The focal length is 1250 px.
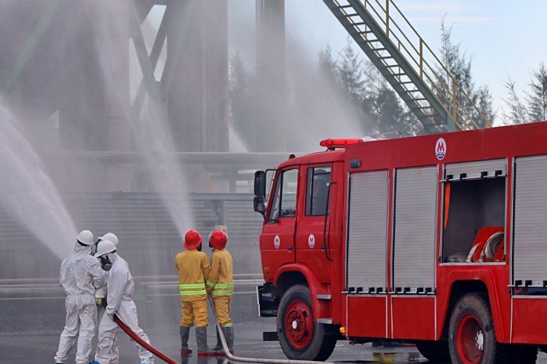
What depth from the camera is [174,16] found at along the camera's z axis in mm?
34487

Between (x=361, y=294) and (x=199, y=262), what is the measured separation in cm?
286

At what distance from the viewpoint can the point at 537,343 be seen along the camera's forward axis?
1152cm

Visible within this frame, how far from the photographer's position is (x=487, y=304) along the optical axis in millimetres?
12380

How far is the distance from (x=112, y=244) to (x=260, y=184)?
2.35 m

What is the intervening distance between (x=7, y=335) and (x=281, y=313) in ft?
20.4

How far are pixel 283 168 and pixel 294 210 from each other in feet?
2.01

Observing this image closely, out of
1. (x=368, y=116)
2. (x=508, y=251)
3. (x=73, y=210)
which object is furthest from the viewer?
(x=368, y=116)

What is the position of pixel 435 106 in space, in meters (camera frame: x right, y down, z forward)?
(3.94, -1.85, 30.44)

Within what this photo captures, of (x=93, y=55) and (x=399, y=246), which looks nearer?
(x=399, y=246)

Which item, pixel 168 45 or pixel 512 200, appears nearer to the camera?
pixel 512 200

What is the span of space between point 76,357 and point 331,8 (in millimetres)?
17724

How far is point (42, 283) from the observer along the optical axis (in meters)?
23.8

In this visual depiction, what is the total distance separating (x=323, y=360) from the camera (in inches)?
602

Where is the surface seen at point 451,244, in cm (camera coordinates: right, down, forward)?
(184, 64, 1294)

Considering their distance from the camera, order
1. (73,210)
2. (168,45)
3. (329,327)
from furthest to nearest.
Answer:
(168,45)
(73,210)
(329,327)

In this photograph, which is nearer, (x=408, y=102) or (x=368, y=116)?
(x=408, y=102)

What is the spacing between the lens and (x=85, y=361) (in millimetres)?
14667

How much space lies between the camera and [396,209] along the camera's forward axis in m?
13.6

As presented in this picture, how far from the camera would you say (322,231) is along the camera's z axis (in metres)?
14.9

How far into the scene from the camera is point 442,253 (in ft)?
42.3

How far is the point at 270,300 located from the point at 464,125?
15.9 m

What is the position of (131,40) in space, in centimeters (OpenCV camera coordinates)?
(-389, -389, 3403)
